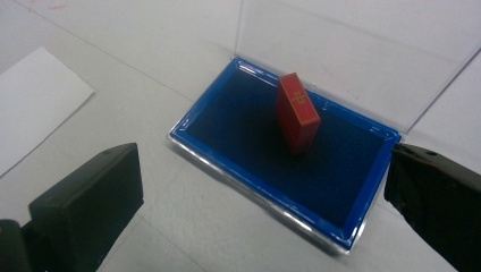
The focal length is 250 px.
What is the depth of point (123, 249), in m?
0.158
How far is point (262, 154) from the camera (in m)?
0.162
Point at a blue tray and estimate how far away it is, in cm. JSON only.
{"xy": [193, 145], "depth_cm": 16.9}
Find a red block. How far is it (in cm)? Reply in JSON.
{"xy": [296, 113], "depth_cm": 12.5}
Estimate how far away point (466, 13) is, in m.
0.222
